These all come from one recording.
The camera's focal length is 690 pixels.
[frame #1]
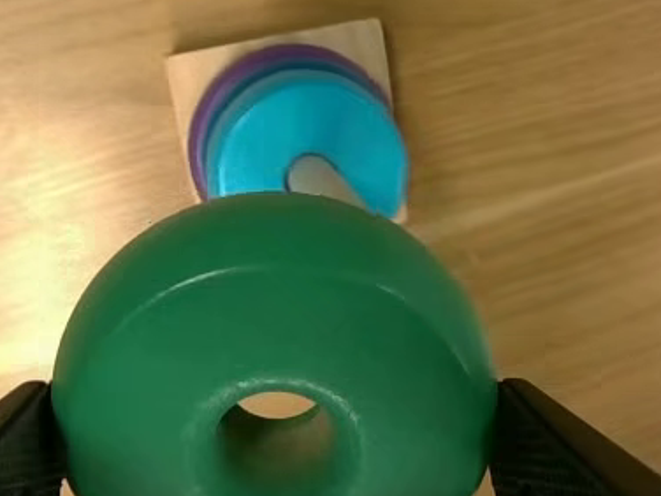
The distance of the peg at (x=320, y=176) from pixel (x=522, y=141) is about 14.4 centimetres.
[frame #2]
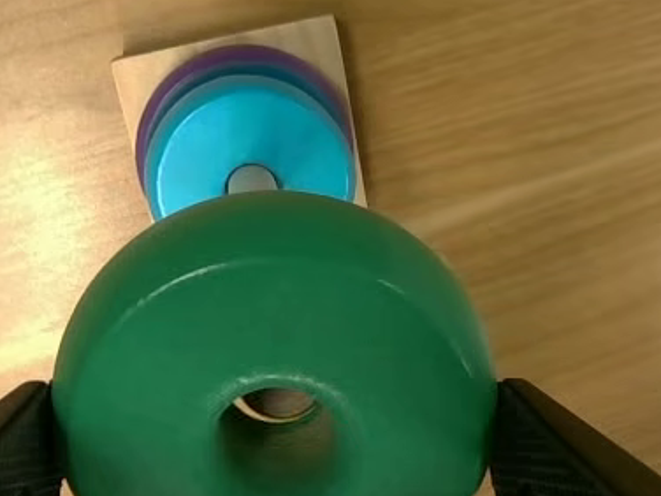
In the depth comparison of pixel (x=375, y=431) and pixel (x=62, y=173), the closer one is pixel (x=375, y=431).
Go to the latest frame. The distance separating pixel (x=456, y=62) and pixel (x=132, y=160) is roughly 13.6 centimetres.
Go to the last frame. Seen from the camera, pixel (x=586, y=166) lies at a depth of 30.3 centimetres.
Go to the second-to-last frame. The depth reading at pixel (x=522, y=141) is 30.3 centimetres.
